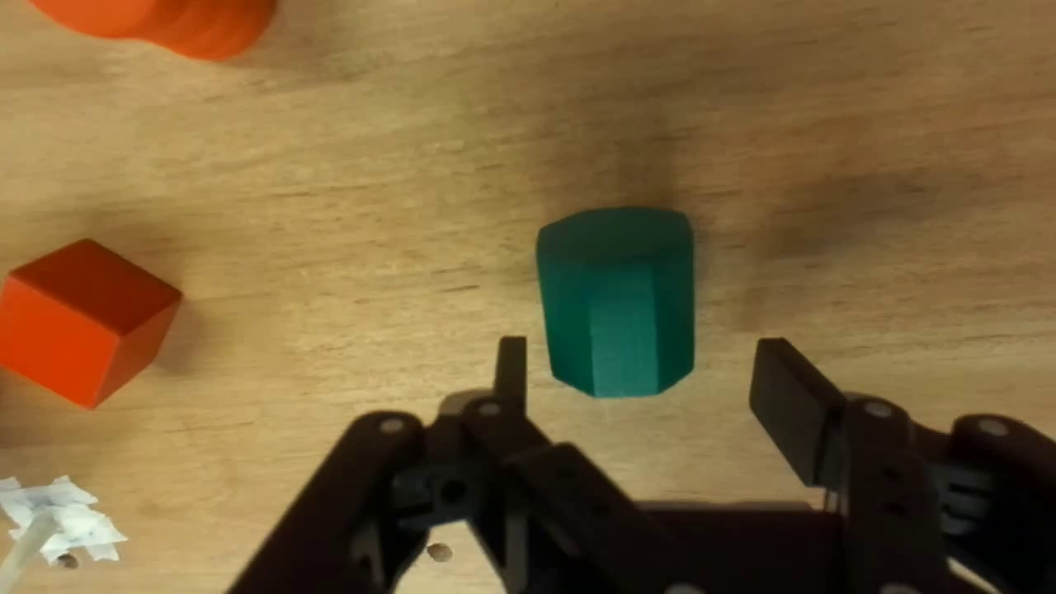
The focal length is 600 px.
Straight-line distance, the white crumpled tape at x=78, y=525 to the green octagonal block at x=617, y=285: 10 inches.
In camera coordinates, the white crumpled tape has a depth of 9 inches.
